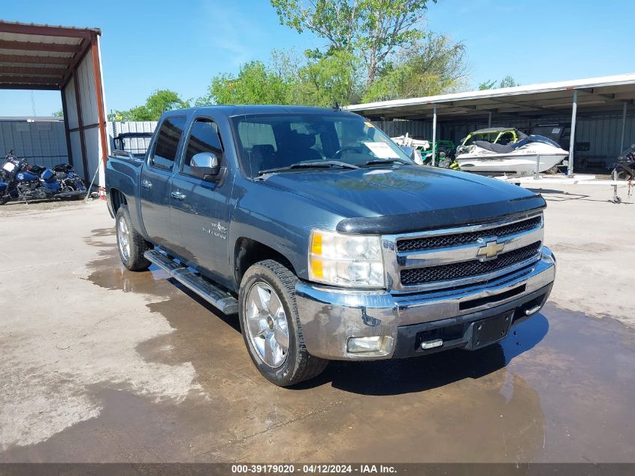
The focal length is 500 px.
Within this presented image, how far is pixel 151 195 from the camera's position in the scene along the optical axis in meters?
5.32

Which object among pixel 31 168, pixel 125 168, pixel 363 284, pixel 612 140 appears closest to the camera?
pixel 363 284

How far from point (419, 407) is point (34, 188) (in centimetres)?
1546

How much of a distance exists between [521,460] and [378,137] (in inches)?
120

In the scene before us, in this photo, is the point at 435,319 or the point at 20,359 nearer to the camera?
the point at 435,319

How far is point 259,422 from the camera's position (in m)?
3.16

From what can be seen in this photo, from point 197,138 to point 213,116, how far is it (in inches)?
13.0

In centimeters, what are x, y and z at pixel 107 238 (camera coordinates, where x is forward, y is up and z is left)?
(954, 0, 398)

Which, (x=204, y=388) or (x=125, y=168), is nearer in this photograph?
(x=204, y=388)

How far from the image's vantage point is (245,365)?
3.97m

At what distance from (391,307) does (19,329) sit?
383cm

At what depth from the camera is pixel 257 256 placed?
377cm

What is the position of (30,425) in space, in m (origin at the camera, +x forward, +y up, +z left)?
(3.17, -1.18, 1.80)

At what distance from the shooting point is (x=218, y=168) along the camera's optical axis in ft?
13.0

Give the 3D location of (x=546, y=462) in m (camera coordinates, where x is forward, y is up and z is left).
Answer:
(2.72, -1.21, -1.24)

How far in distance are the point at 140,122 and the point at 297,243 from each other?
2167 centimetres

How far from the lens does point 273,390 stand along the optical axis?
11.7 feet

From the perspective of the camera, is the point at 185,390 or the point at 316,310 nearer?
the point at 316,310

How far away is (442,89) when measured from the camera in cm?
3947

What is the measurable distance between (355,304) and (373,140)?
227 centimetres

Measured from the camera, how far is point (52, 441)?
2990mm

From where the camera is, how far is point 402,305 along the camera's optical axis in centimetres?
284

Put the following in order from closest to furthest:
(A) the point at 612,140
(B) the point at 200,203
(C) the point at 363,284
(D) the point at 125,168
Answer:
(C) the point at 363,284
(B) the point at 200,203
(D) the point at 125,168
(A) the point at 612,140
